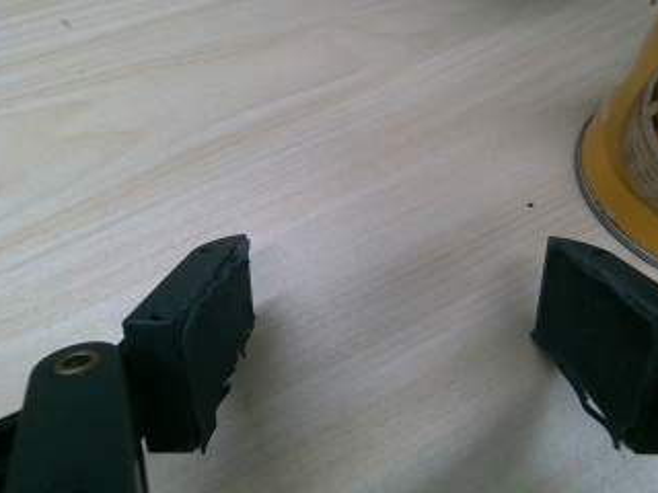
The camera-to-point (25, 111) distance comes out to fifteen centimetres.
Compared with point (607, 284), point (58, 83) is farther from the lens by nine centimetres.
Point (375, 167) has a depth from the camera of thirteen centimetres.
